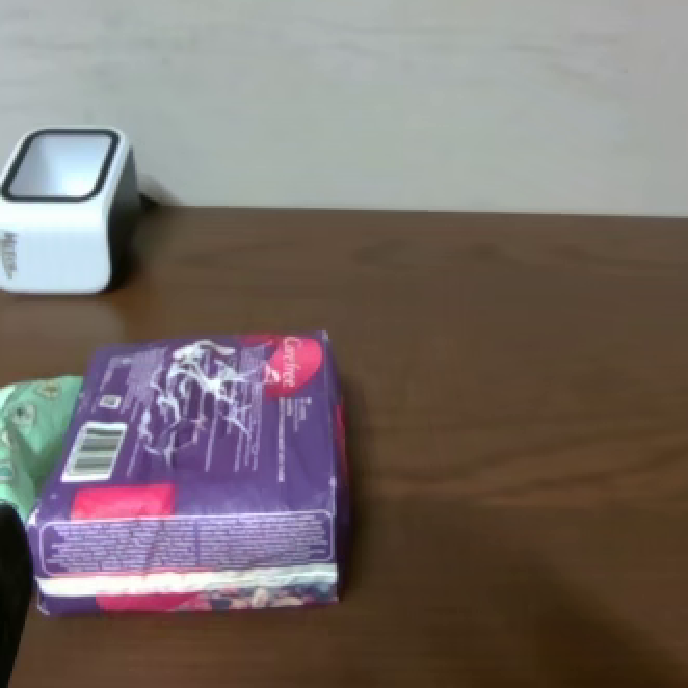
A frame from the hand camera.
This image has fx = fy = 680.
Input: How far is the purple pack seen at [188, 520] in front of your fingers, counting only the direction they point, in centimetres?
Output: Looking down the gripper's axis, the fingertips are behind the purple pack seen at [188, 520] by 11.7 centimetres.
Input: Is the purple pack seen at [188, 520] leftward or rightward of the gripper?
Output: The lateral correction needed for the purple pack seen at [188, 520] is to the left.
